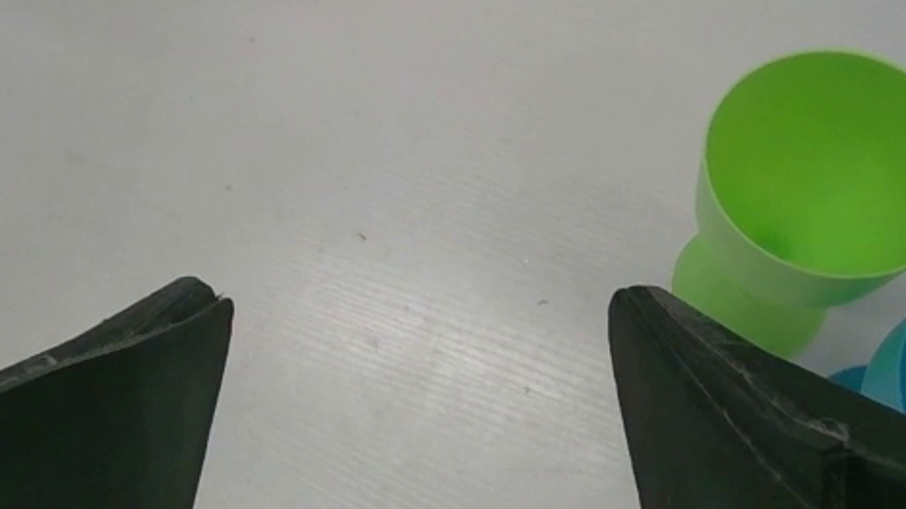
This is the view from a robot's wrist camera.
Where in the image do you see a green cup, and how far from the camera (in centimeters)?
(x=831, y=180), 32.4cm

